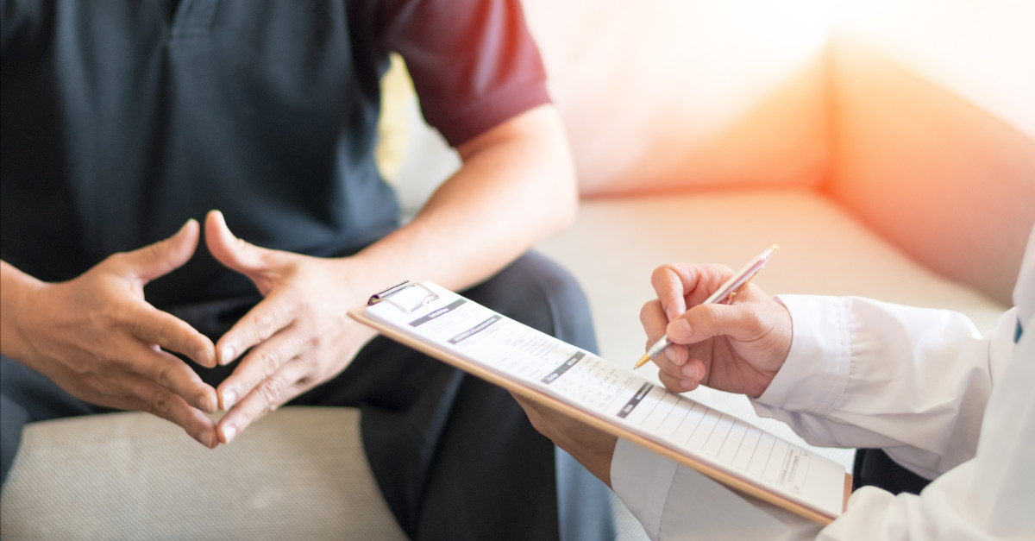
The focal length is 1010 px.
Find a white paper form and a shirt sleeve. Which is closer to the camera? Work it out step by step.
White paper form: at (619, 398), depth ~ 56.6 cm
Shirt sleeve: at (887, 379), depth ~ 65.9 cm
Compare the depths: 56.6 < 65.9
Closer: white paper form
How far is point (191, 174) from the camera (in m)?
0.841
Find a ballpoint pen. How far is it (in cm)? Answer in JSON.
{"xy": [718, 297], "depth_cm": 63.0}
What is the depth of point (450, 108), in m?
0.888
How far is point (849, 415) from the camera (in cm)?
66.2
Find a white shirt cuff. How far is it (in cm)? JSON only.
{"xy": [812, 356], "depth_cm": 65.4}
